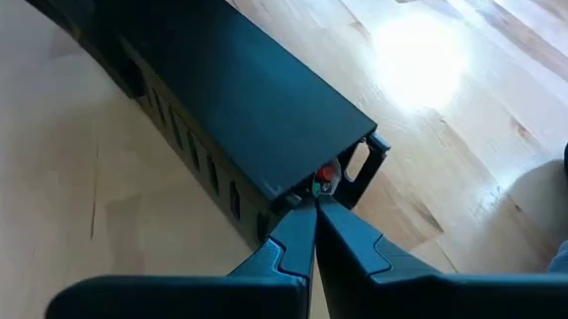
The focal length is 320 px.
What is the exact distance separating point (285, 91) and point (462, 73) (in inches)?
5.68

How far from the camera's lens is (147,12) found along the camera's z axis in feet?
0.475

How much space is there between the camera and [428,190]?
0.505 ft

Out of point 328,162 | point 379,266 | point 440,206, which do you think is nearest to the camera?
point 379,266

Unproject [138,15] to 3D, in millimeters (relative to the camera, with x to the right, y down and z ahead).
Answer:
(-65, -65, 143)

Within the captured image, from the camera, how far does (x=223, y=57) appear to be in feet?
0.429

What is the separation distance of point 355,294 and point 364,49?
0.601ft

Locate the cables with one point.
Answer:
(322, 179)

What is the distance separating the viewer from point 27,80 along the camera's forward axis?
7.16 inches

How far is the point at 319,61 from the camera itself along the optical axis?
0.664 ft

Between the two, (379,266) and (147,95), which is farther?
(147,95)

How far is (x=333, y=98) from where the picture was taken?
121 mm

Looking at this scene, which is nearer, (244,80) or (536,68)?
(244,80)

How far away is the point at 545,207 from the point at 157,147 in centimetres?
19.5

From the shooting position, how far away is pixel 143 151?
0.161 meters

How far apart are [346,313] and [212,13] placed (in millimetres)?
135

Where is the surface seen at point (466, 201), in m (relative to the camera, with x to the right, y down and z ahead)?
(0.089, 0.021, 0.152)

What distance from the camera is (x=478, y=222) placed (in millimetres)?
146
